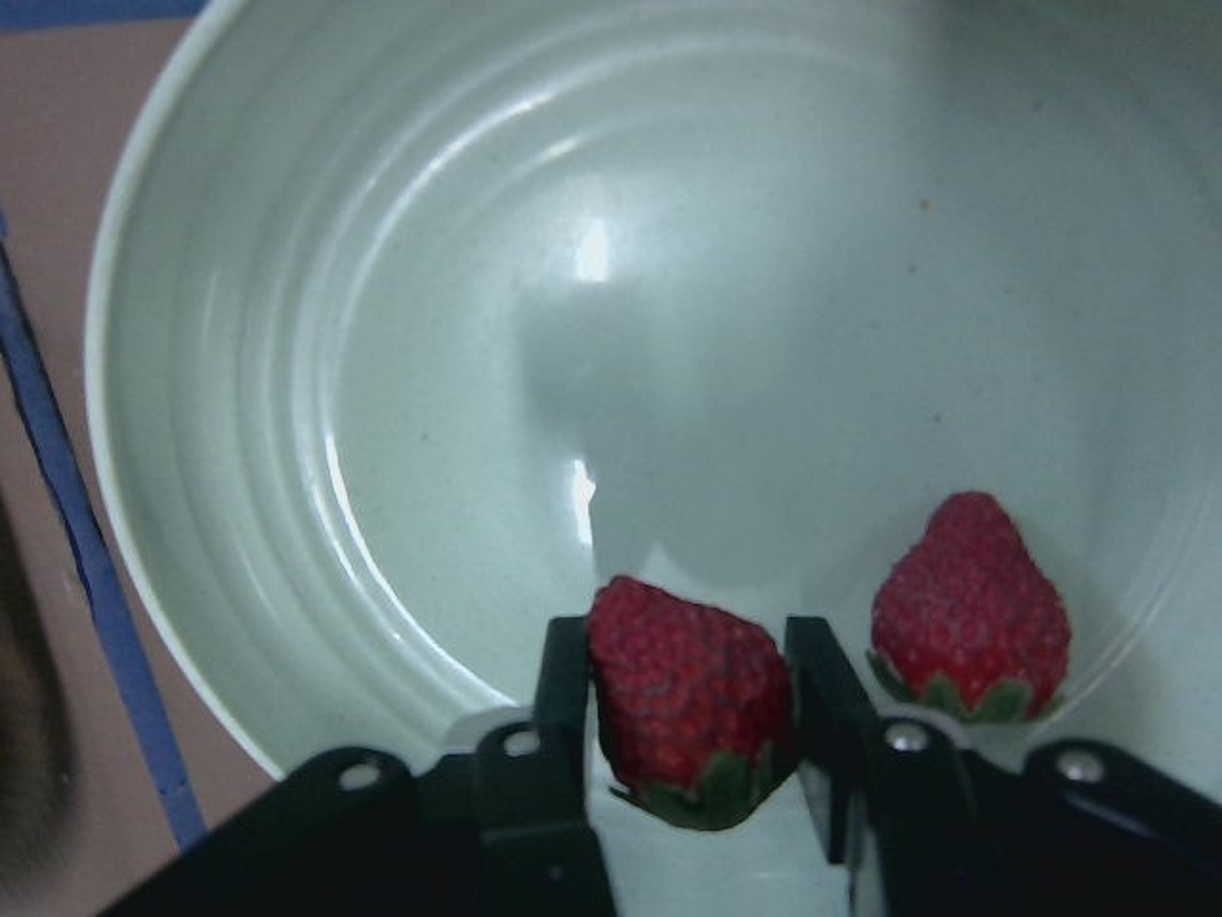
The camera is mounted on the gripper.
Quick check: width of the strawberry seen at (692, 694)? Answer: 30 mm, roughly.
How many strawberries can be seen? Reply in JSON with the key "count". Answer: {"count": 2}
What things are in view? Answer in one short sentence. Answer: There are strawberries, a pale round dish, a black gripper and blue strips on a brownish surface.
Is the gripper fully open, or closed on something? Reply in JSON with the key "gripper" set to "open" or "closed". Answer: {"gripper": "closed"}
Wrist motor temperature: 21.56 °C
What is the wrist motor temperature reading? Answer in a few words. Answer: 21.56 °C
